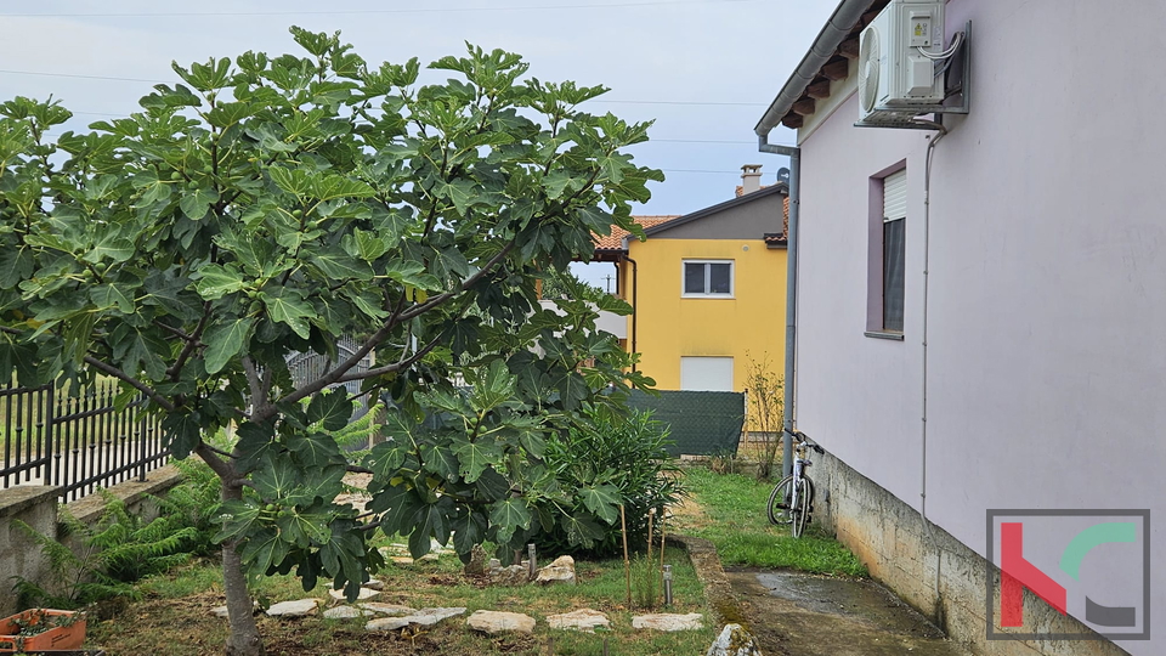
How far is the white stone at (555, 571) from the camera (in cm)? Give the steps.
Edge pixels: (534, 579), (576, 579)
True span ≈ 34.0 cm
Apparent span = 576 - 534 = 42 px
Focal length ≈ 960 px
Depth = focal length × true span / apparent span = 960 × 34.0 / 42 = 777.1 cm
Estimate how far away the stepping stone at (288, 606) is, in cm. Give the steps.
Edge pixels: (265, 612), (318, 605)
True span ≈ 35.1 cm
Apparent span = √((318 - 265)² + (612 - 605)²) = 53 px
Depth = focal length × true span / apparent span = 960 × 35.1 / 53 = 635.8 cm
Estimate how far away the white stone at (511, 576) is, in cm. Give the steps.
Edge pixels: (488, 575), (528, 575)
True span ≈ 32.2 cm
Apparent span = 528 - 488 = 40 px
Depth = focal length × true span / apparent span = 960 × 32.2 / 40 = 772.8 cm
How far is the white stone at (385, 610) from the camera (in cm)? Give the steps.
Edge pixels: (361, 609), (415, 609)
True span ≈ 35.6 cm
Apparent span = 415 - 361 = 54 px
Depth = focal length × true span / apparent span = 960 × 35.6 / 54 = 632.9 cm
